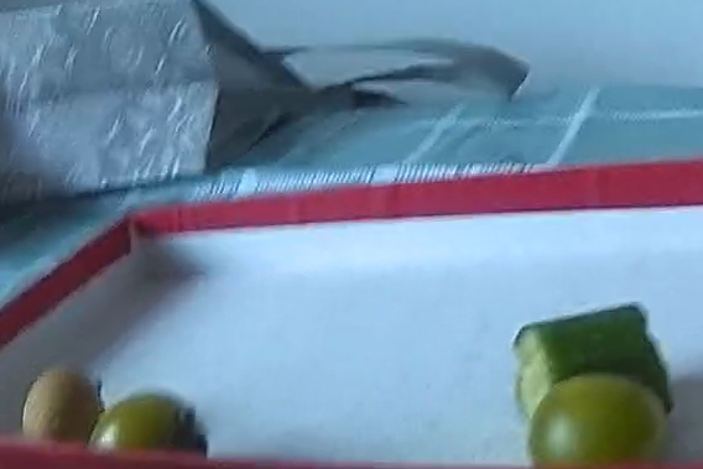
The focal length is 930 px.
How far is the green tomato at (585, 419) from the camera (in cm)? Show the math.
True size ≈ 3.2 cm
Opposite edges: (532, 421), (665, 417)
Size in the image = √((665 - 532)² + (421 - 417)²) = 133 px
Depth = focal length × true size / size in the image = 930 × 3.2 / 133 = 22.4 cm
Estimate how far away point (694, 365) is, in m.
0.274
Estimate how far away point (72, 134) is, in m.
0.570
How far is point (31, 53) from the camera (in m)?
0.564
